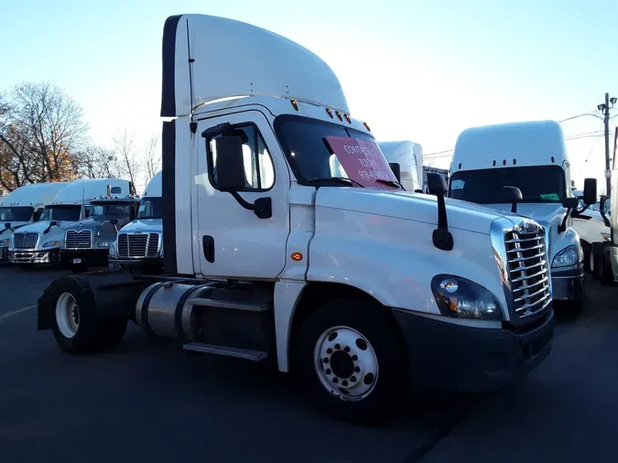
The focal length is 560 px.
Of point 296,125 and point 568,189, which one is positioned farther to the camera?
point 568,189

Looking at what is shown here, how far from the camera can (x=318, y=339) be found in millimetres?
4652

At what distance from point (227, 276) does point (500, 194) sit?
6389mm

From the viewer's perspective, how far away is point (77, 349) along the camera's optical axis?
274 inches

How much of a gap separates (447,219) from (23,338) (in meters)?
6.67

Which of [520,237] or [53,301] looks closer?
[520,237]

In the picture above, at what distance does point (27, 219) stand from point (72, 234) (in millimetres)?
7543

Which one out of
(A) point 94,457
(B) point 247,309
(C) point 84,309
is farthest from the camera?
(C) point 84,309

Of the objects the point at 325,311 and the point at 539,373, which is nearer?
the point at 325,311

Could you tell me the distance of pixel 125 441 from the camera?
14.3 feet

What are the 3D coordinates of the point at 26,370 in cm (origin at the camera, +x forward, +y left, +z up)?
(641, 325, -159)

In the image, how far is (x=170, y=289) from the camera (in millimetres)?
6168

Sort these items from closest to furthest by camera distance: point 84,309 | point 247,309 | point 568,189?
1. point 247,309
2. point 84,309
3. point 568,189

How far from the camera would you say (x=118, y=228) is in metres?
17.7

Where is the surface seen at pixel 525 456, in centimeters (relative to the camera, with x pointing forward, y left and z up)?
(394, -153, -159)

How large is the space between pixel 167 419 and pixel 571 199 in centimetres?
735

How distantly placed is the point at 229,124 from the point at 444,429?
326 cm

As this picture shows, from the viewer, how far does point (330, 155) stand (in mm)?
5316

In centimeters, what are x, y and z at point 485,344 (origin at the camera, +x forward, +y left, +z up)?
(403, -128, -82)

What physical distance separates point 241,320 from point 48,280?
495 inches

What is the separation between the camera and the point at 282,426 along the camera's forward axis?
4.59 m

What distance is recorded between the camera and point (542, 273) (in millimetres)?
4852

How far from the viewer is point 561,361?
20.5ft
